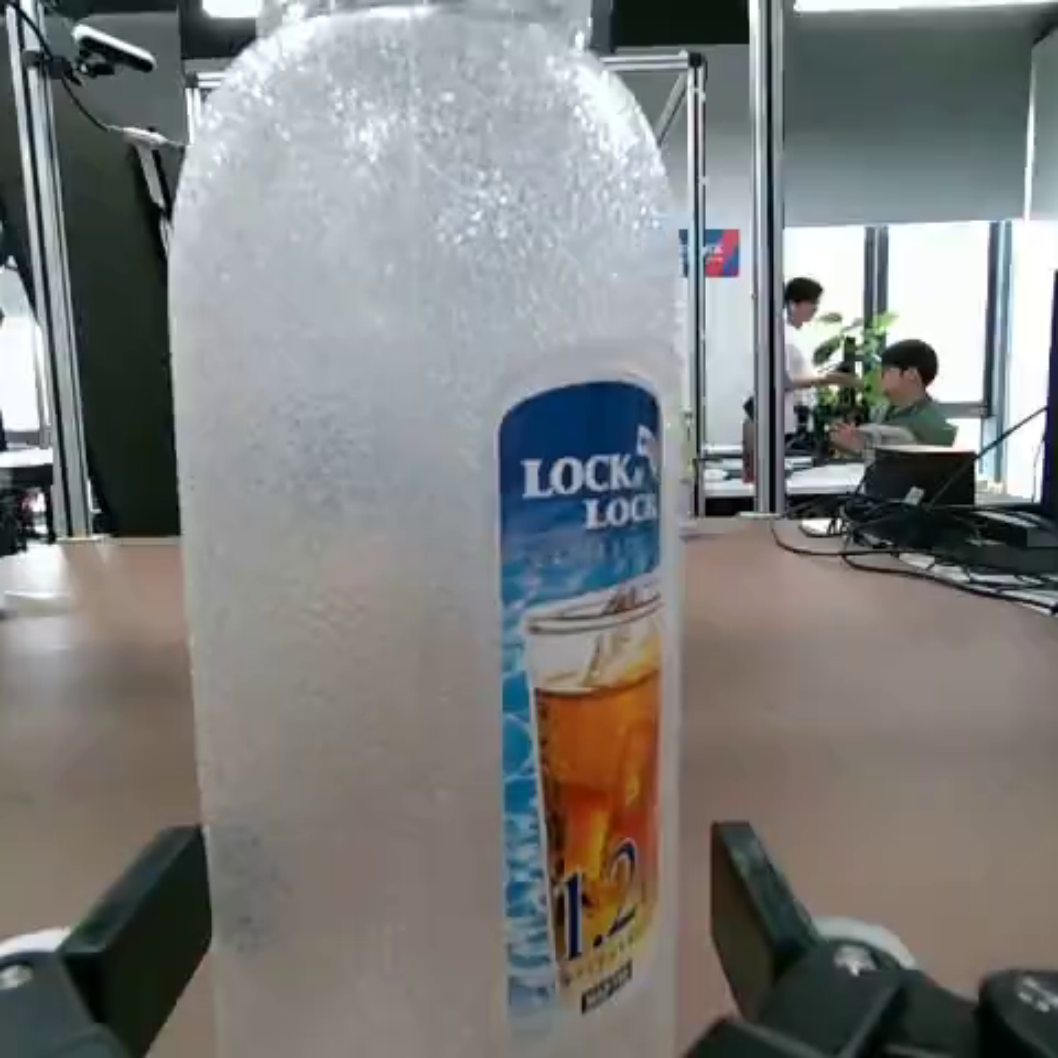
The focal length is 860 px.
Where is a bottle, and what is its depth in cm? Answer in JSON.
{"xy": [426, 554], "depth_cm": 11.8}
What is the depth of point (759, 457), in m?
1.415
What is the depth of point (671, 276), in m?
0.140
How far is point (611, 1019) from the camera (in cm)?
14.0
